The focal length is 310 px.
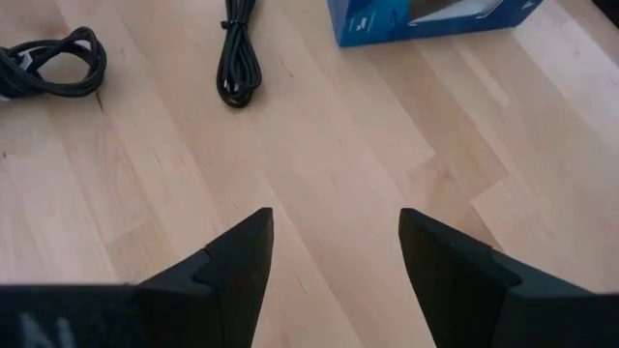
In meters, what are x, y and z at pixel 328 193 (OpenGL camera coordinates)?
(0.018, -0.017, -0.269)

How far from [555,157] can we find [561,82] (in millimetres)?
80

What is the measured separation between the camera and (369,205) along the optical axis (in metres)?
0.27

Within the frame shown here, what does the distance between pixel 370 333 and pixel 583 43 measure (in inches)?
14.02

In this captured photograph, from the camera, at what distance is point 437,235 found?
0.09m

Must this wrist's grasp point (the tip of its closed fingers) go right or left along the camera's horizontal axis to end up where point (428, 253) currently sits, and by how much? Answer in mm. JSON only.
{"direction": "right", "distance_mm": 23}

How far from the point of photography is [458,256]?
0.241ft

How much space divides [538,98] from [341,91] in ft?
0.63

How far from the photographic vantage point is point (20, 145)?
0.887ft

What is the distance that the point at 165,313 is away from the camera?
0.140 feet

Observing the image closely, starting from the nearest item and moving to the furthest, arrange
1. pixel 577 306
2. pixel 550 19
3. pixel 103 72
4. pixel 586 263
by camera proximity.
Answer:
pixel 577 306 < pixel 586 263 < pixel 103 72 < pixel 550 19

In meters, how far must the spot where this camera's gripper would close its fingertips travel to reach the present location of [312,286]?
0.16

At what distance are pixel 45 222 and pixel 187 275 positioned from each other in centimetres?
27.2

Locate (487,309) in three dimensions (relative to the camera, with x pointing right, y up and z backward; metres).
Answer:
(0.037, -0.028, -0.064)

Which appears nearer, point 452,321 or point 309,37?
point 452,321

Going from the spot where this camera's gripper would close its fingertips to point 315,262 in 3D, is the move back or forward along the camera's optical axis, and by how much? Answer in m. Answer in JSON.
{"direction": "forward", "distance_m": 0.145}

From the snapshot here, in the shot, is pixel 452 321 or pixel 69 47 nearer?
pixel 452 321

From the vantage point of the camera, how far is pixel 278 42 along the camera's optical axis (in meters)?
0.30

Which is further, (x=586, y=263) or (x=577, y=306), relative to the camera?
(x=586, y=263)

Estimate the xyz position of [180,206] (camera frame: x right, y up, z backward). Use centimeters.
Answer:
(-10.7, -2.7, -26.2)

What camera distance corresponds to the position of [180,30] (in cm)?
30.4

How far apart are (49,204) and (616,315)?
336mm

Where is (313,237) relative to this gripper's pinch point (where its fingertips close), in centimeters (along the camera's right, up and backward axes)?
(-0.6, -3.3, -15.0)

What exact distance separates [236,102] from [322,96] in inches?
3.11

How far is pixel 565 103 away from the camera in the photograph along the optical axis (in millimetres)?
299

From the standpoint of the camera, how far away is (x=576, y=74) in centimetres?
30.8

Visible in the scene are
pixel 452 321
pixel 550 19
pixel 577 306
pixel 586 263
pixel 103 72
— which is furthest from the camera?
pixel 550 19
